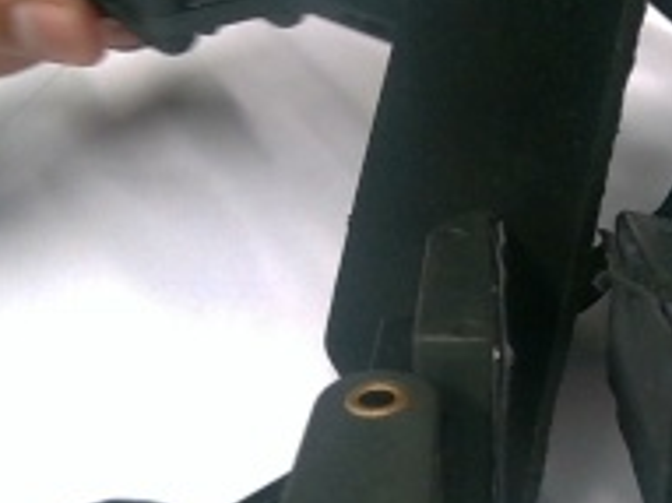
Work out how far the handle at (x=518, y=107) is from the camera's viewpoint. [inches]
That's 4.3 inches.

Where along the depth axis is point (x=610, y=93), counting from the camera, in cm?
Depth: 9.4 centimeters.

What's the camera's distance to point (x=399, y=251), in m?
0.129 meters, roughly.

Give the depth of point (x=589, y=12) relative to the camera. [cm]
Roughly 9.5 centimeters from the viewpoint.

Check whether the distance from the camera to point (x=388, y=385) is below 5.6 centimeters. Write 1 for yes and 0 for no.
0

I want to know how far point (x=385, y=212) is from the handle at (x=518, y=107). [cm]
About 3.4 centimeters.

